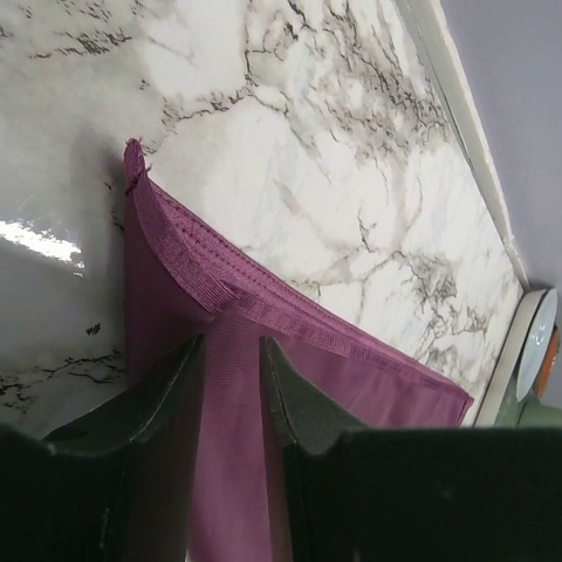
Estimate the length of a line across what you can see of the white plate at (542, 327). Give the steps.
True size ~ 14.7 cm
Edge pixels: (521, 399), (552, 289)
Apparent size = sqrt((552 - 521)**2 + (399 - 289)**2) = 114 px
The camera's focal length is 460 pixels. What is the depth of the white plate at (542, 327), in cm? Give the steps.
Depth = focal length * true size / apparent size = 460 * 14.7 / 114 = 59.3 cm
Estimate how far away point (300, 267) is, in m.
0.187
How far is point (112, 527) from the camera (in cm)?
6.0
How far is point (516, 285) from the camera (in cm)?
51.7
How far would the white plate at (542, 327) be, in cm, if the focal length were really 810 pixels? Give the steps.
Depth = focal length * true size / apparent size = 810 * 14.7 / 114 = 104.4 cm
